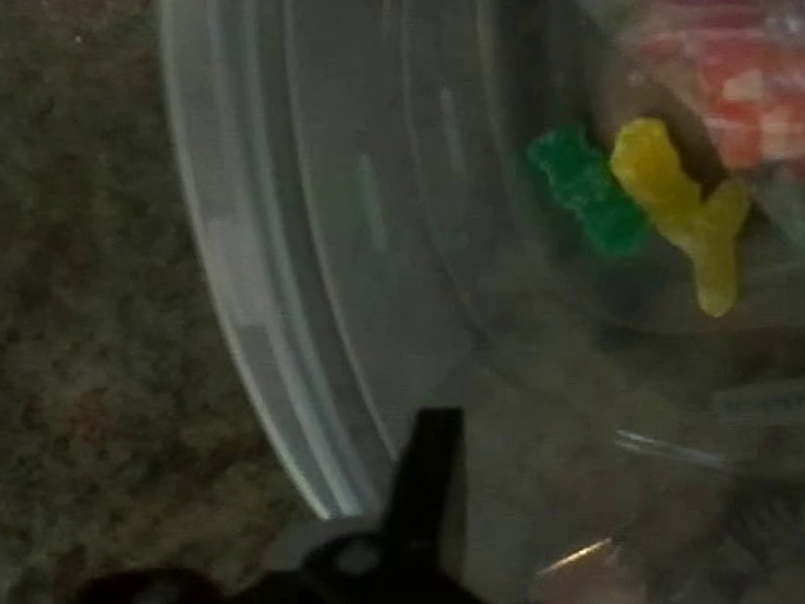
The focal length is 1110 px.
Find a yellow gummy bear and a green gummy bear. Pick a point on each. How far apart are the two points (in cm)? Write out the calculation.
Yellow gummy bear: at (669, 188), depth ≈ 21.8 cm
Green gummy bear: at (588, 193), depth ≈ 22.3 cm
Offset in the image plane ≈ 1.6 cm
Depth offset = 22.3 − 21.8 = 0.5 cm
Total distance = √(offset in the image plane² + depth offset²) = √(1.6² + 0.5²) = 1.7 cm
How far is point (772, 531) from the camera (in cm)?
26.0
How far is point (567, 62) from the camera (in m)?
0.213
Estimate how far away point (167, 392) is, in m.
0.247
